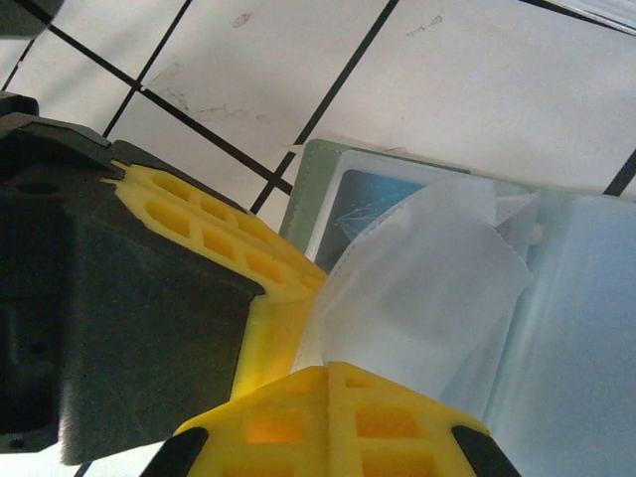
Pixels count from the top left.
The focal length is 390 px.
Question: Say the depth of the spot at pixel (132, 336). [mm] Number only.
Answer: 73

Question: At what distance from the camera does the spot at pixel (74, 390) appear? [mm] Number only.
Answer: 74

Question: Which sits further from the lens, the spot at pixel (171, 131) or the spot at pixel (351, 44)?
Answer: spot at pixel (171, 131)

